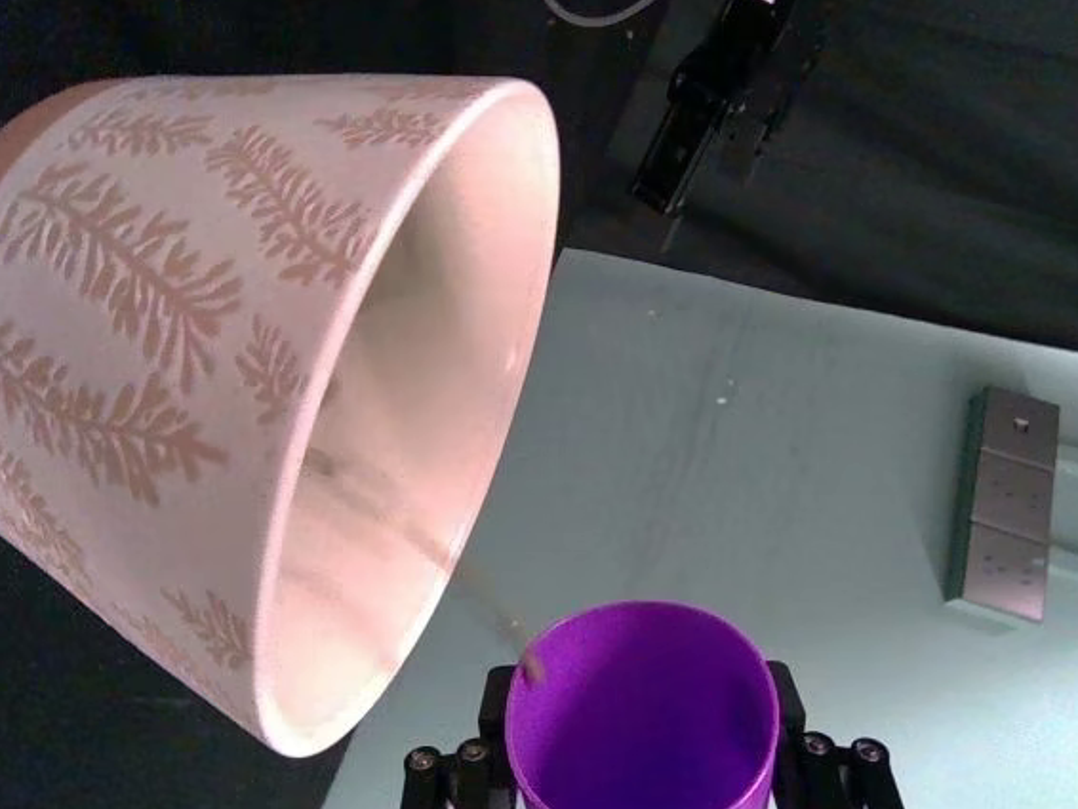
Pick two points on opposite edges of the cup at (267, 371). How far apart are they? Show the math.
True size ≈ 10.2 cm
Opposite edges: (267, 77), (267, 743)
Apparent size = 743 − 77 = 666 px
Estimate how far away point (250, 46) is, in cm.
17.7
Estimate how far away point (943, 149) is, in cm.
77.2
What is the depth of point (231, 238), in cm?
9.5
